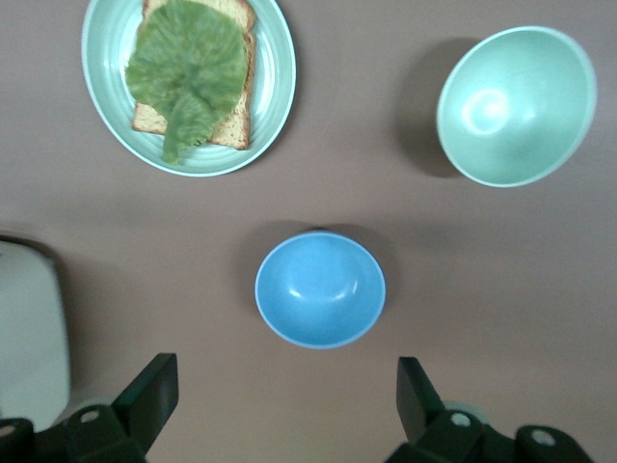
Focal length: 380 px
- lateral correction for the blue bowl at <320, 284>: right
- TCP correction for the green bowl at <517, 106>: right by 21 cm / up by 17 cm
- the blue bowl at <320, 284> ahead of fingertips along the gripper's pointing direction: 28 cm
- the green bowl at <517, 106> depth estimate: 37 cm
